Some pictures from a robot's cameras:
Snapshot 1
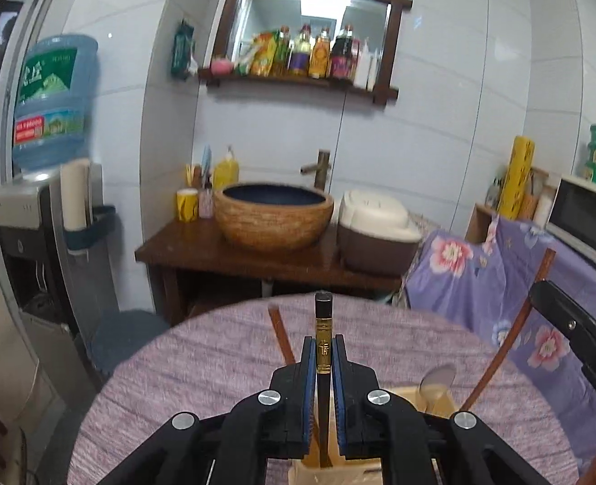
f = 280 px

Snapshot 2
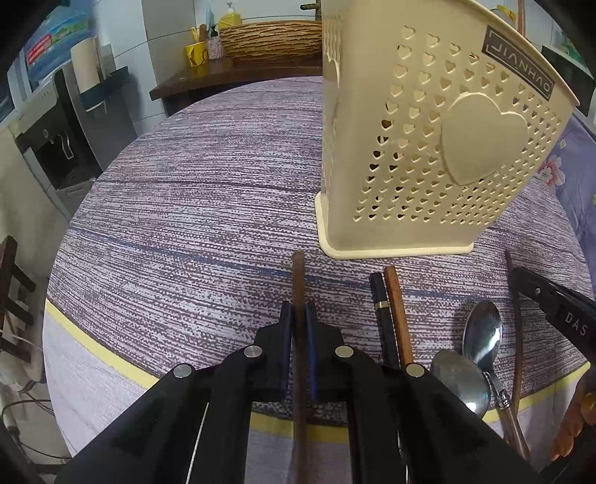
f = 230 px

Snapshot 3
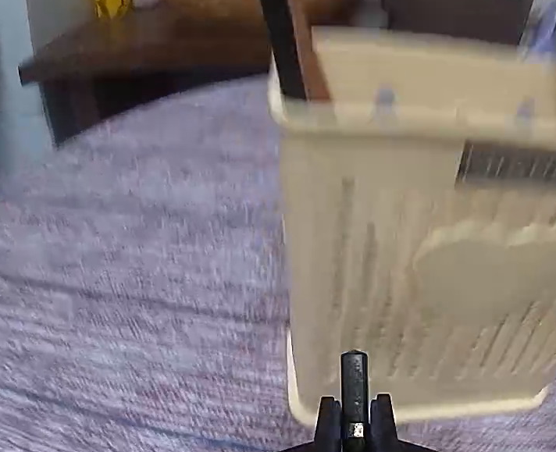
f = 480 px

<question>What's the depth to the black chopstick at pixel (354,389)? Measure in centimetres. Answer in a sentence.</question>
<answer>From the viewpoint of this photo, the black chopstick at pixel (354,389) is 11.5 cm away.</answer>
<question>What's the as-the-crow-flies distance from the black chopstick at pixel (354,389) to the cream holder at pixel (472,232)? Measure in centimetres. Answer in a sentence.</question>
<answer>In the real scene, the black chopstick at pixel (354,389) and the cream holder at pixel (472,232) are separated by 5.7 cm, point to point.</answer>
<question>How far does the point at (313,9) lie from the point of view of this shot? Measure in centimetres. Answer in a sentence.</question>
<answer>From the lens, the point at (313,9) is about 70.2 cm away.</answer>
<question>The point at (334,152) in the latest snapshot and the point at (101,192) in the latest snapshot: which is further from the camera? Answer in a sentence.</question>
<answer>Comparing how far the point at (334,152) in the latest snapshot and the point at (101,192) in the latest snapshot are from the camera, the farther is the point at (101,192) in the latest snapshot.</answer>
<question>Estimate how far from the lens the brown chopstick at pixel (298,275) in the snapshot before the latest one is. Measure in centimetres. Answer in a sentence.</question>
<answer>Measured from the camera, the brown chopstick at pixel (298,275) in the snapshot before the latest one is 13.7 cm away.</answer>
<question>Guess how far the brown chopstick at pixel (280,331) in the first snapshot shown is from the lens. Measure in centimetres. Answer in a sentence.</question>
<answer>The brown chopstick at pixel (280,331) in the first snapshot shown lies at roughly 18.2 cm from the camera.</answer>
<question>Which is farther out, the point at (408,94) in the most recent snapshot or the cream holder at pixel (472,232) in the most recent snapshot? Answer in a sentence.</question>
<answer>Between the point at (408,94) in the most recent snapshot and the cream holder at pixel (472,232) in the most recent snapshot, the object deeper in the scene is the point at (408,94) in the most recent snapshot.</answer>
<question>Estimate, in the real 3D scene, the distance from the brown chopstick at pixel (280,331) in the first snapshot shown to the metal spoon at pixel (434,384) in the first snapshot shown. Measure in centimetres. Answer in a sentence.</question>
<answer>The straight-line distance between the brown chopstick at pixel (280,331) in the first snapshot shown and the metal spoon at pixel (434,384) in the first snapshot shown is 14.1 cm.</answer>
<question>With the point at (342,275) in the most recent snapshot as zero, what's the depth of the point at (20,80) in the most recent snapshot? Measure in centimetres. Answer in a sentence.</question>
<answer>With the point at (342,275) in the most recent snapshot set to zero depth, the point at (20,80) in the most recent snapshot sits at 56.2 cm.</answer>
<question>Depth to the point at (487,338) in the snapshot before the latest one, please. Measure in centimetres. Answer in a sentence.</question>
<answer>The point at (487,338) in the snapshot before the latest one lies at roughly 9.7 cm from the camera.</answer>
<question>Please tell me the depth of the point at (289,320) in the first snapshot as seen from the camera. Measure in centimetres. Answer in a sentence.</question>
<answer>From the lens, the point at (289,320) in the first snapshot is about 51.5 cm away.</answer>
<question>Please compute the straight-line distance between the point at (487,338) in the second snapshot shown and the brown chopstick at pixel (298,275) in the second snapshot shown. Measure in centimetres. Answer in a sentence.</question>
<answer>The vector from the point at (487,338) in the second snapshot shown to the brown chopstick at pixel (298,275) in the second snapshot shown has a length of 12.9 cm.</answer>
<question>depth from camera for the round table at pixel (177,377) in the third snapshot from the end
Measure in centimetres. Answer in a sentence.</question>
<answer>The camera's distance to the round table at pixel (177,377) in the third snapshot from the end comes out to 35.6 cm.</answer>
